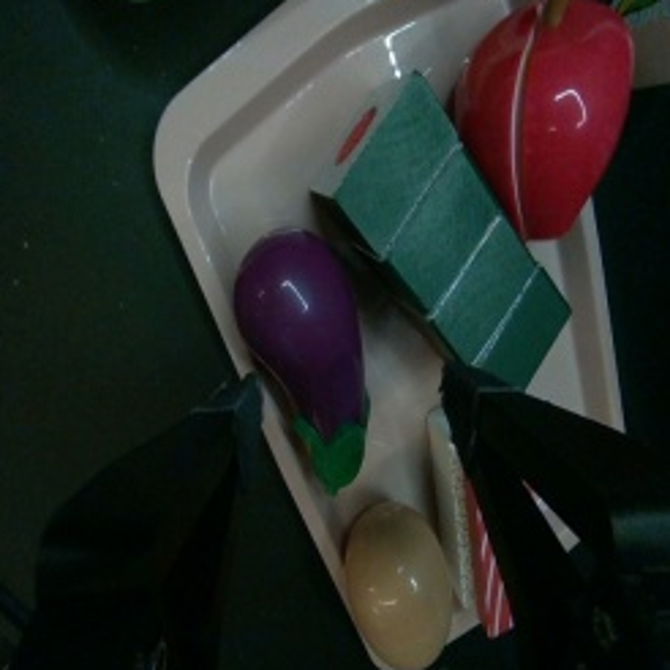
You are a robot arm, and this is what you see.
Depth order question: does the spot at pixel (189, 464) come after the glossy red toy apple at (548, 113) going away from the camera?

no

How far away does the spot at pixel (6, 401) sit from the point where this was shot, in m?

~0.154 m

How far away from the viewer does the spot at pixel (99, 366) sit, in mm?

~159 mm

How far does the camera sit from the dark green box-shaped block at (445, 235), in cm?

~14.1 cm

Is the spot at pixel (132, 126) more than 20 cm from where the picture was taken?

no

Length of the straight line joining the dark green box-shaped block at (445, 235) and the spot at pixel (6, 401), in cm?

~16.3 cm

